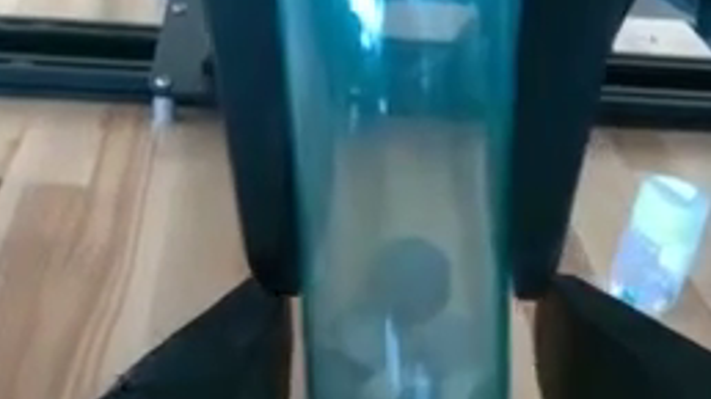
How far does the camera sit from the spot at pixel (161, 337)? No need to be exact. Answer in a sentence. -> The spot at pixel (161, 337) lies at roughly 397 millimetres from the camera.
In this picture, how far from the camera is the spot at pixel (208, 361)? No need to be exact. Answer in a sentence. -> In this image, the depth of the spot at pixel (208, 361) is roughly 79 millimetres.
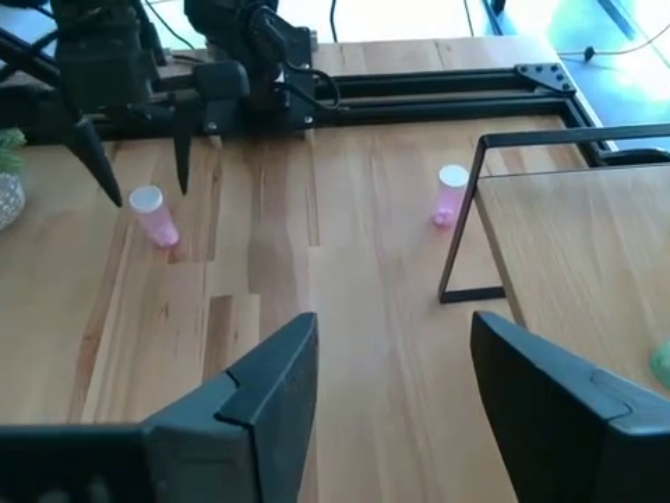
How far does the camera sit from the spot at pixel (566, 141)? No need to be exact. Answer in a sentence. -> The spot at pixel (566, 141) lies at roughly 254 millimetres from the camera.
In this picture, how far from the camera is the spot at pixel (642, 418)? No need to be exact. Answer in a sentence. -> In this image, the depth of the spot at pixel (642, 418) is roughly 56 millimetres.
